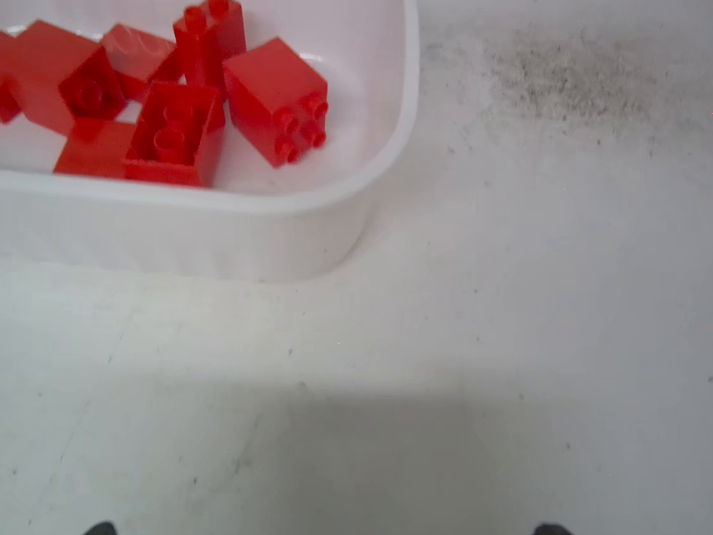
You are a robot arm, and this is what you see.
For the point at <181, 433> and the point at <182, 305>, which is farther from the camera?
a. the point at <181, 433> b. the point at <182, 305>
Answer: b
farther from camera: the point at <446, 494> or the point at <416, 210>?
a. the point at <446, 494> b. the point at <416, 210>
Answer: b
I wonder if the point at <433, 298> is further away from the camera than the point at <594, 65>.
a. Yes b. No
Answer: b
